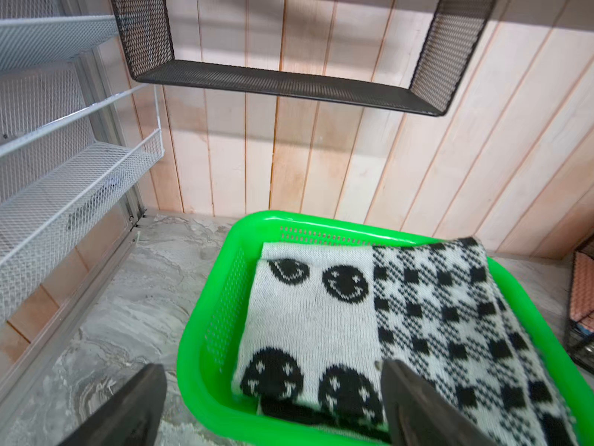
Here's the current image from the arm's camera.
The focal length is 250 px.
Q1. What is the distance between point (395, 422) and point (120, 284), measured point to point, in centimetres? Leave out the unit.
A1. 40.3

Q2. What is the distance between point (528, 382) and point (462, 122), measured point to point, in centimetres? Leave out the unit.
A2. 33.1

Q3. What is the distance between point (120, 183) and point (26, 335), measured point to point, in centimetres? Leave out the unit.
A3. 23.5

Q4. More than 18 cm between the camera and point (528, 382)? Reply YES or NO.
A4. YES.

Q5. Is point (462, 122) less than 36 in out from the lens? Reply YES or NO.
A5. YES.

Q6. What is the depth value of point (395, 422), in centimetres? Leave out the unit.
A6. 8.7

